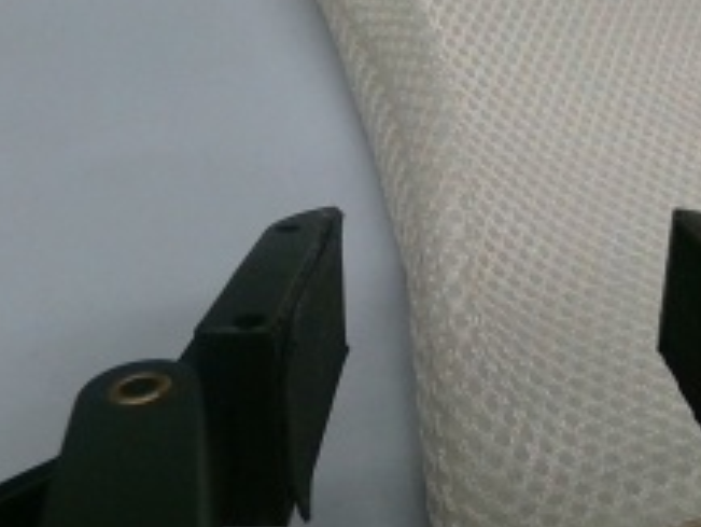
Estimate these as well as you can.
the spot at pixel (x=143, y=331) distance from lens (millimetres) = 149
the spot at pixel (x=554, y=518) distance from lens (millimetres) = 128
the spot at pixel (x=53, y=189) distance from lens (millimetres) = 167
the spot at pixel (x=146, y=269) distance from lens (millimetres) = 156
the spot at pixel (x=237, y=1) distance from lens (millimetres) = 202
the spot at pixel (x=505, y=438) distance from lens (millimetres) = 135
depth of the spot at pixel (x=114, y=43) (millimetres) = 191
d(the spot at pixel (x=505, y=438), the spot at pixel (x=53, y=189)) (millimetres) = 114
